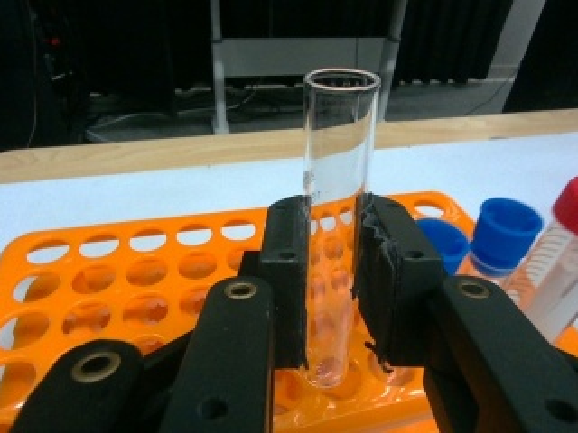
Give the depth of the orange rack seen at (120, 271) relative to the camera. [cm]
17.7 centimetres from the camera.
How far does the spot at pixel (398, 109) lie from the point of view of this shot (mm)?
I'd estimate 2022 millimetres.
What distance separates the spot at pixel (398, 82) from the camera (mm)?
About 2268 millimetres from the camera.
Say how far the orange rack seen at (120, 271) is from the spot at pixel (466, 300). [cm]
It comes to 15.4 centimetres.
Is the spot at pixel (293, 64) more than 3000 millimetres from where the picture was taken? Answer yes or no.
no
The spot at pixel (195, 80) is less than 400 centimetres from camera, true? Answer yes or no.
yes
